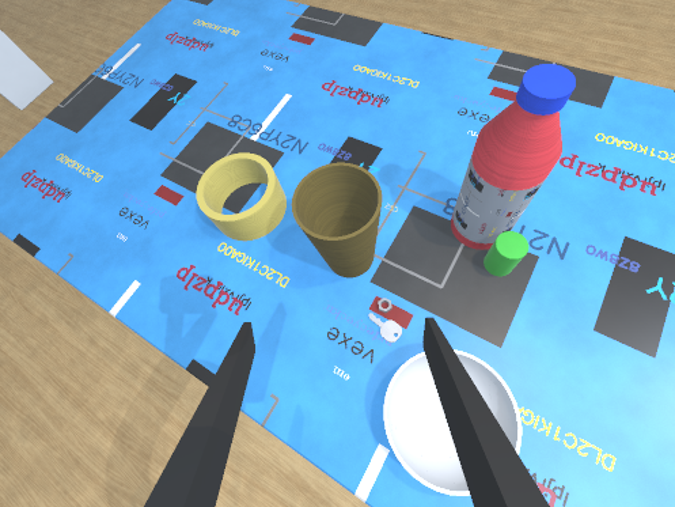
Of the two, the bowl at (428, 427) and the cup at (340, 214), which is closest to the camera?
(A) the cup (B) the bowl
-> (B) the bowl
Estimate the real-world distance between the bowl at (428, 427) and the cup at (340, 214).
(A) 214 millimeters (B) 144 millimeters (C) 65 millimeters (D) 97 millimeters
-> (A) 214 millimeters
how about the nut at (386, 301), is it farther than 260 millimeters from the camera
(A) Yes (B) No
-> (A) Yes
